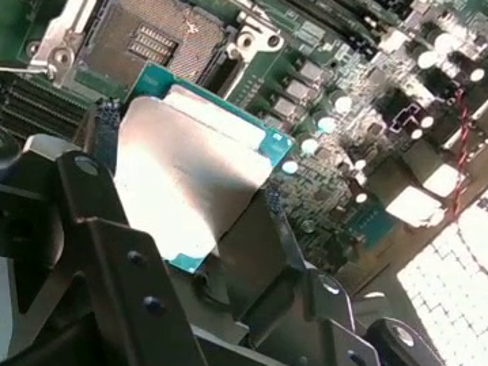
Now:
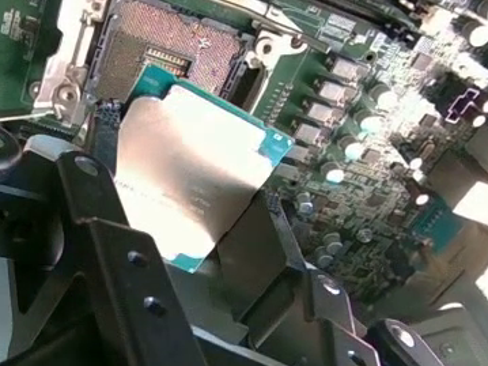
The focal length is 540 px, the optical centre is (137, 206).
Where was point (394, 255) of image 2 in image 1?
[331, 247]
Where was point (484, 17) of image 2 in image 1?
[432, 44]
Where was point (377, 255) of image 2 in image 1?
[316, 246]
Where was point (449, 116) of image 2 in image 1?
[392, 126]
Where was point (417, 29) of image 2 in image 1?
[376, 45]
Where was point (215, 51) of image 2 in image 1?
[201, 37]
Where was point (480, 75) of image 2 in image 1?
[422, 94]
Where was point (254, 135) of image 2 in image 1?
moved
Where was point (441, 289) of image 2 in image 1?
[367, 279]
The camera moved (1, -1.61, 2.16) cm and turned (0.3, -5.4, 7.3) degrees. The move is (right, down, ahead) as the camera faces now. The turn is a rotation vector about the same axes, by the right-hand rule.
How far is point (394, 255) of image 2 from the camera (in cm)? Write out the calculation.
Same point in image 1: (331, 247)
Lens distortion: small
Corrected for the turn = (331, 247) rotated by (-0.3, 5.4, -7.3) degrees = (395, 222)
Disparity in y = 222 - 255 = -33 px
Pixels from centre = 222 - 206 = 16 px
Depth = (focal length * move down - pixels from centre * move ahead) / disparity = (540 * (-1.61) - 16 * 2.16) / (-33) = (-869.4 - 34.56) / (-33) = -903.96 / (-33) = 27.4 cm
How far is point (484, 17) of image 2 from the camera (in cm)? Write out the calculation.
Same point in image 1: (432, 44)
Lens distortion: too large to triangulate
Depth by eye: about 20.6 cm
